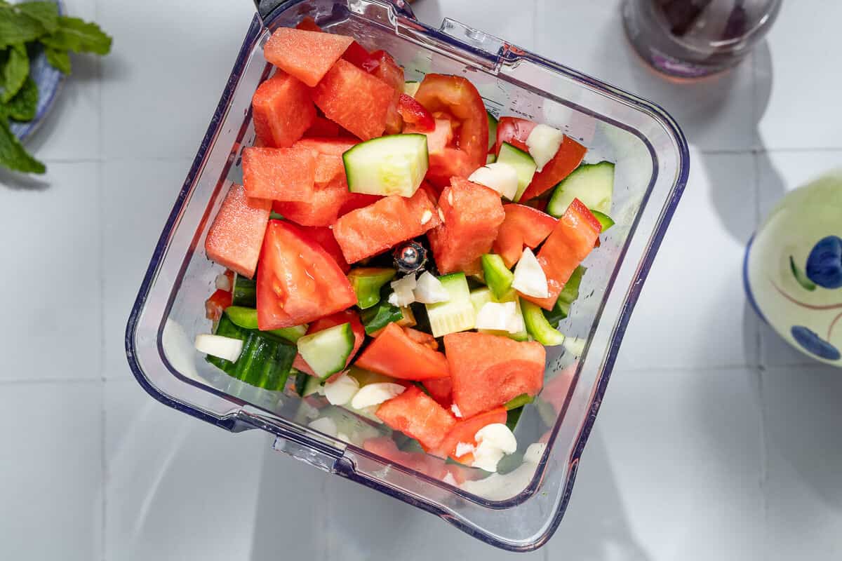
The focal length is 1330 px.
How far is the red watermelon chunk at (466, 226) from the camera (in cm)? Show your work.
Opposite edges: (477, 183), (443, 274)
Actual size ≈ 3.5 cm
Apparent size = √((477 - 443)² + (274 - 183)²) = 97 px
Distance = focal length · actual size / apparent size = 1330 · 3.5 / 97 = 48.0 cm
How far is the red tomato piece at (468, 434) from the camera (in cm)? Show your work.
Opposite edges: (444, 458), (501, 407)
Actual size ≈ 2.8 cm
Apparent size = √((501 - 444)² + (458 - 407)²) = 76 px
Distance = focal length · actual size / apparent size = 1330 · 2.8 / 76 = 49.0 cm
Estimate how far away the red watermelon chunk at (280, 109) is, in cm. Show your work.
Opposite edges: (281, 70), (281, 147)
Actual size ≈ 2.8 cm
Apparent size = 147 - 70 = 77 px
Distance = focal length · actual size / apparent size = 1330 · 2.8 / 77 = 48.4 cm
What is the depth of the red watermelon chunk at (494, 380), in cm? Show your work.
Opposite edges: (446, 360), (545, 360)
Actual size ≈ 3.6 cm
Apparent size = 545 - 446 = 99 px
Distance = focal length · actual size / apparent size = 1330 · 3.6 / 99 = 48.4 cm
